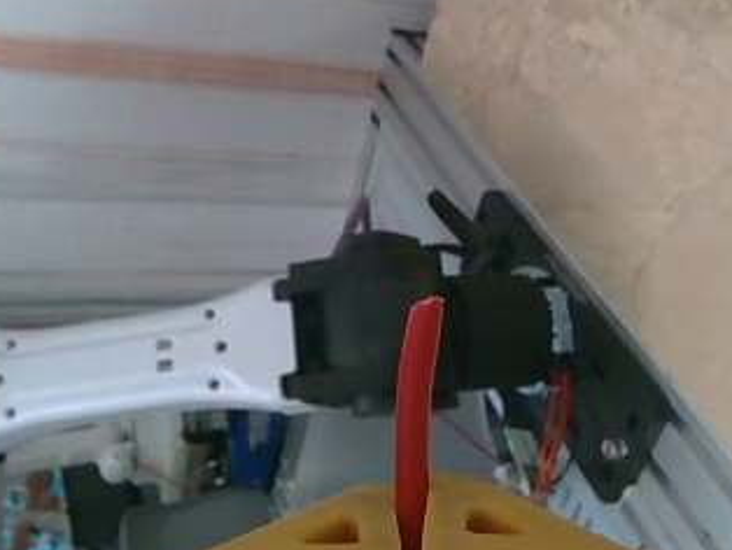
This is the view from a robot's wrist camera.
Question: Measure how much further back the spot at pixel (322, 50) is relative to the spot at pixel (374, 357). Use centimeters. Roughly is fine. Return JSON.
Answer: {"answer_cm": 29}

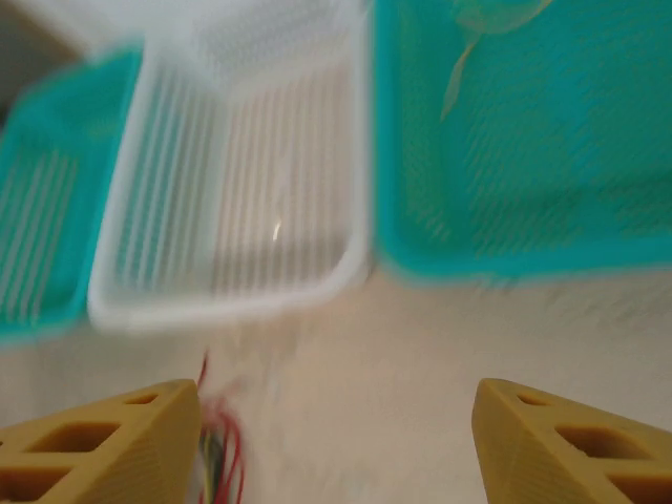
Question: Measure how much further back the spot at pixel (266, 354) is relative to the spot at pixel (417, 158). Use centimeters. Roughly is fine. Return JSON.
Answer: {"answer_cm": 8}

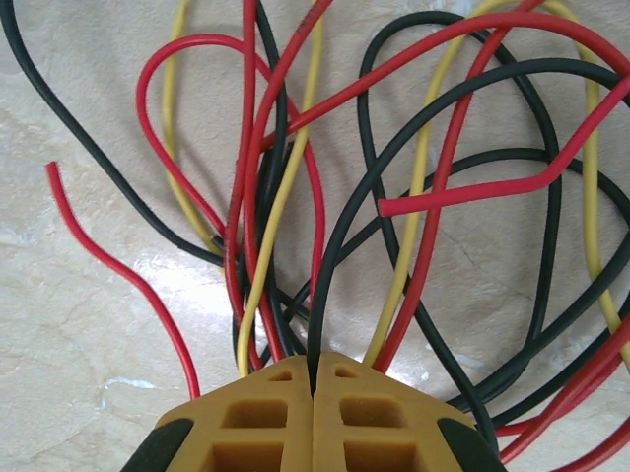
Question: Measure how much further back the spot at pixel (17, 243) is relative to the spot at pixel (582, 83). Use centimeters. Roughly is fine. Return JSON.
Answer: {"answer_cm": 4}

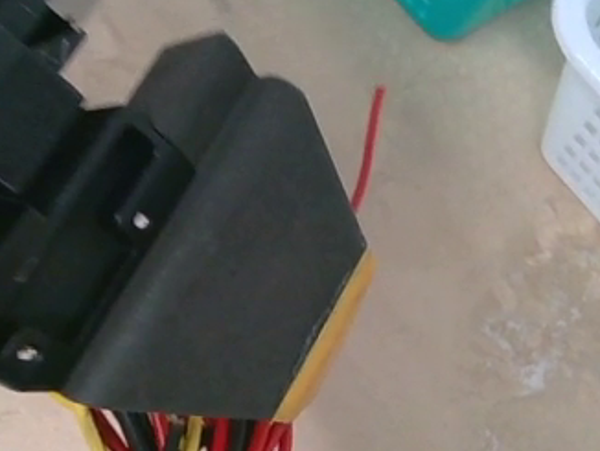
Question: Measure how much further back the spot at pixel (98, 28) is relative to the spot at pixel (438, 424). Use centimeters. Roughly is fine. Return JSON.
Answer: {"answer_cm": 6}

